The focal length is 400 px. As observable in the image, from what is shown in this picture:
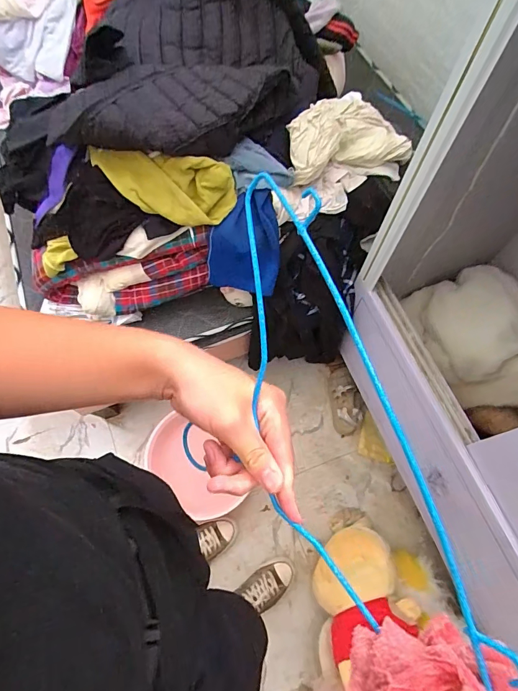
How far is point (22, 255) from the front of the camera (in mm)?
1257

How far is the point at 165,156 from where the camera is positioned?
33.95 inches

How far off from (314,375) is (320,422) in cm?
17.1

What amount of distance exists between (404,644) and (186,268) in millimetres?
912

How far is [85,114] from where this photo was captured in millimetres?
810

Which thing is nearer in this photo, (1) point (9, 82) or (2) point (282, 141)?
(2) point (282, 141)

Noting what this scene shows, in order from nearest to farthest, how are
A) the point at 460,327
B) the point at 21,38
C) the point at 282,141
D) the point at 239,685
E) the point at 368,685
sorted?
1. the point at 368,685
2. the point at 239,685
3. the point at 282,141
4. the point at 460,327
5. the point at 21,38

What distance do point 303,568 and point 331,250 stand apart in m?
0.977

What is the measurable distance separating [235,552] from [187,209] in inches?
41.06

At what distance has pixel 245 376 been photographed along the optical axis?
34.2cm

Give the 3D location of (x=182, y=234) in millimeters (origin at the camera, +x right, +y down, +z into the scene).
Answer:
(-184, -266, 949)

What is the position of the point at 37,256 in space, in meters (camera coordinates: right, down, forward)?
(-0.579, -0.233, 1.035)

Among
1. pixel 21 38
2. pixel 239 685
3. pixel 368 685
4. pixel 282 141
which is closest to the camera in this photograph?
pixel 368 685

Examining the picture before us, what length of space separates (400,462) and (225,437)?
120.3 centimetres

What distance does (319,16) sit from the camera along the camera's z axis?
1.206 metres

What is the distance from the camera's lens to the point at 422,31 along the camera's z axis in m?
1.373

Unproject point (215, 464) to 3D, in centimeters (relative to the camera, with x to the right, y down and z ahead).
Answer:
(-3.8, 10.2, 33.9)

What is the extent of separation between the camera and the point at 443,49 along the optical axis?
1318mm

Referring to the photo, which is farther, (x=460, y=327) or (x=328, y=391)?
(x=328, y=391)

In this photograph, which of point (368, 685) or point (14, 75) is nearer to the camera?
point (368, 685)

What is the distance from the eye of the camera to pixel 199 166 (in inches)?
34.66

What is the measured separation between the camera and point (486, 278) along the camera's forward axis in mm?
1140

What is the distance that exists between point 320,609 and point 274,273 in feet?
3.200
